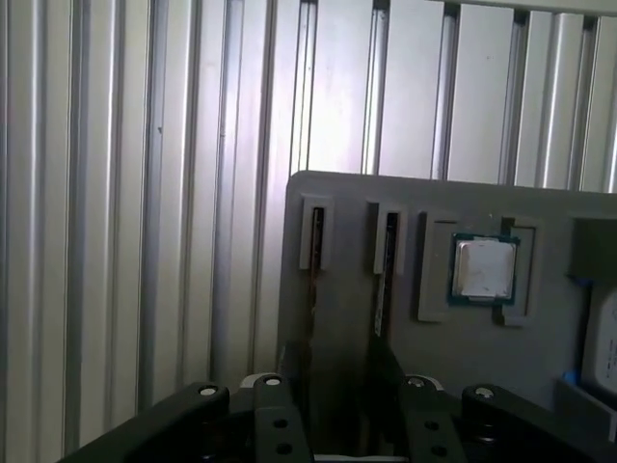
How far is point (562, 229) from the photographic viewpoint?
0.207m

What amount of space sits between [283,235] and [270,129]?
5.8 centimetres

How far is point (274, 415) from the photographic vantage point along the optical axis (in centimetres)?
9.1

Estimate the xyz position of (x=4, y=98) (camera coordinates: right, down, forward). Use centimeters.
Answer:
(-16.2, -7.3, 20.0)

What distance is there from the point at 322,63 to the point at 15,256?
197 millimetres

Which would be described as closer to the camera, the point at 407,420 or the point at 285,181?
the point at 407,420

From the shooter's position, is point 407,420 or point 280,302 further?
point 280,302

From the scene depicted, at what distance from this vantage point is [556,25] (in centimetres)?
20.9

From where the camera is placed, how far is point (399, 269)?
0.649 feet

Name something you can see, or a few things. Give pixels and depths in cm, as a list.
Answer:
- grey slotted plastic tray (347, 202): 20.1 cm

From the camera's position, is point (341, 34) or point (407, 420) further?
point (341, 34)

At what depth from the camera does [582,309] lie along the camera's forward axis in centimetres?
21.0

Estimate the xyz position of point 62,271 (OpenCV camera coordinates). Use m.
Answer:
(-0.136, 0.019, 0.207)

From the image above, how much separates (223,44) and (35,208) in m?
0.135

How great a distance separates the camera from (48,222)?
0.205 m

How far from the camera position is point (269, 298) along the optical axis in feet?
0.695

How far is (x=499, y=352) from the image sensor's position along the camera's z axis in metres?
0.211

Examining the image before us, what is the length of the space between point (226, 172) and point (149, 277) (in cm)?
7.2
